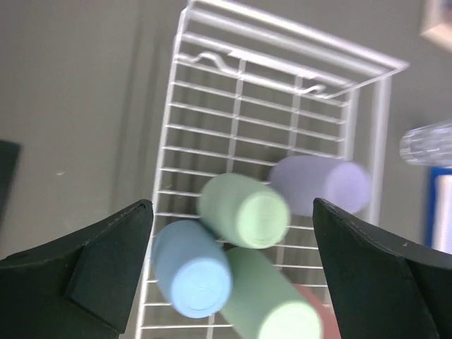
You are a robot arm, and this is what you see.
### From the camera's point of view, which is nearer: the dish rack or the green cup seen at x=242, y=210?
green cup

### width of the green cup seen at x=242, y=210 in cm? Digits only.
6.4

### Ignore everything else; how wide is the blue cup seen at x=192, y=271 in cm? Digits only.
6.6

### Camera distance of the blue cup seen at x=192, y=271 in cm? Digits only.
22.6

### Quick check: how far is the green cup seen at x=242, y=210 from the blue cup seen at x=192, y=271 in cm? Digits only.
6.6

